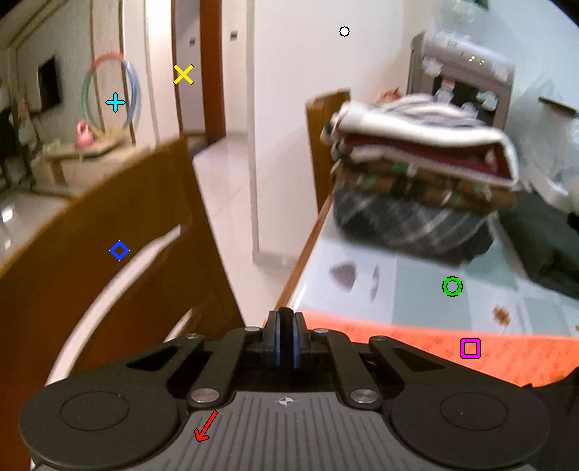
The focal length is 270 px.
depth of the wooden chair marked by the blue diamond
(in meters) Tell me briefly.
Depth: 0.241 m.
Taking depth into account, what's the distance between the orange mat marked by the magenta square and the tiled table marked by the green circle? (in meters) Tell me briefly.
Just about 0.085 m.
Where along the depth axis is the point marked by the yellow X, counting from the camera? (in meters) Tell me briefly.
2.671 m from the camera.
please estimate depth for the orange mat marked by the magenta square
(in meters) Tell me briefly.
It's roughly 0.210 m from the lens.
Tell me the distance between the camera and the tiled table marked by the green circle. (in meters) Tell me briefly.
0.274 m.
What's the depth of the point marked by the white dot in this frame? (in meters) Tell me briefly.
Close to 0.650 m.
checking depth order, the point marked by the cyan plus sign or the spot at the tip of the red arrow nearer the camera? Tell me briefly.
the spot at the tip of the red arrow
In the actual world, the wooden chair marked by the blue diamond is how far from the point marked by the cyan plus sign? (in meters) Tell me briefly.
2.621 m
